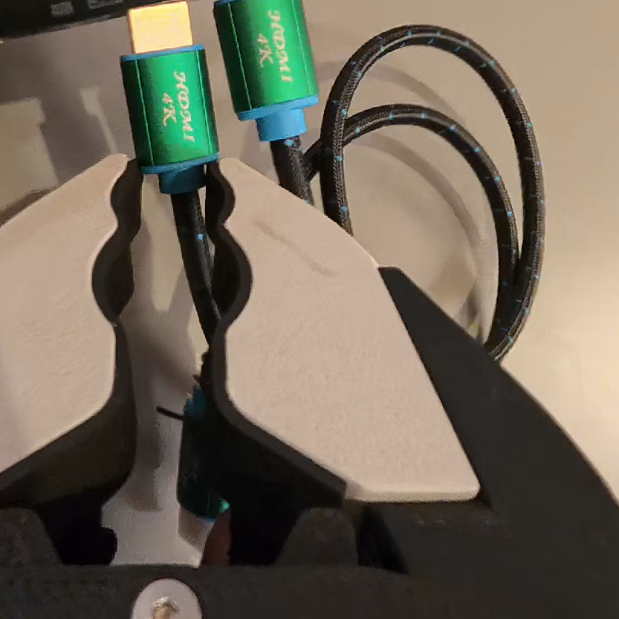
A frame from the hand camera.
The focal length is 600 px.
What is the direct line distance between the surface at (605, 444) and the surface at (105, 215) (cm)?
22.1
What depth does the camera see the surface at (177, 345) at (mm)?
190
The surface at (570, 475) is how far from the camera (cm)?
7.7
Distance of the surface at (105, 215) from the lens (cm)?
10.0
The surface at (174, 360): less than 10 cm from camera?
No.
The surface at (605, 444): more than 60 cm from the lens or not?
No.
